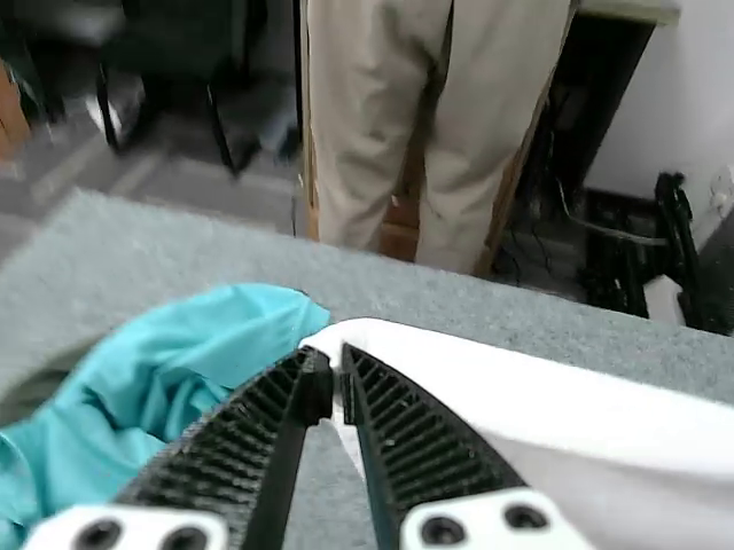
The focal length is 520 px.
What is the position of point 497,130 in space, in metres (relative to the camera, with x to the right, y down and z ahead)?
(0.197, -0.189, 0.709)

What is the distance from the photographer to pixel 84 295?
0.619 metres

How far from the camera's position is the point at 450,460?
8.9 centimetres

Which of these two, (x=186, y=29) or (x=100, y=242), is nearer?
(x=100, y=242)

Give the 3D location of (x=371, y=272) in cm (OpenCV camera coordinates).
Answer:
(2.3, 0.4, 64.6)

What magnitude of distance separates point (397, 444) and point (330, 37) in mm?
627

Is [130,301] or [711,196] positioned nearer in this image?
[130,301]

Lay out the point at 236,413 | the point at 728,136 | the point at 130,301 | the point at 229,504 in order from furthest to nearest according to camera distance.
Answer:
the point at 728,136
the point at 130,301
the point at 236,413
the point at 229,504

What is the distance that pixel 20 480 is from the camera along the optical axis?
0.416m

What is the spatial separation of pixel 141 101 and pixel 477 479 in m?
2.195

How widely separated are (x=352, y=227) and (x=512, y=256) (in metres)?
0.912

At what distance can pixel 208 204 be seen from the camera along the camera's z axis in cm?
163.9

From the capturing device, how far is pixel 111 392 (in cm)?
43.8

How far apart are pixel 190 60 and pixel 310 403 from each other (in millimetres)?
1532

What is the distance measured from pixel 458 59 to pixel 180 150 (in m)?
1.458

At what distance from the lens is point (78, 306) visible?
0.606 meters

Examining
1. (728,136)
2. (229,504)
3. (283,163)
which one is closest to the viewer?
(229,504)

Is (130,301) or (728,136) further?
(728,136)

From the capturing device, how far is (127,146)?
192.0 cm

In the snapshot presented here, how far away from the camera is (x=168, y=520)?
71 millimetres

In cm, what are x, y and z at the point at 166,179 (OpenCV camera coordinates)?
(-62.2, -30.1, 175.3)

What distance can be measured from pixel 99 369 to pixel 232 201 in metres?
1.254

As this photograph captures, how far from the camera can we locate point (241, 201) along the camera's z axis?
64.96 inches
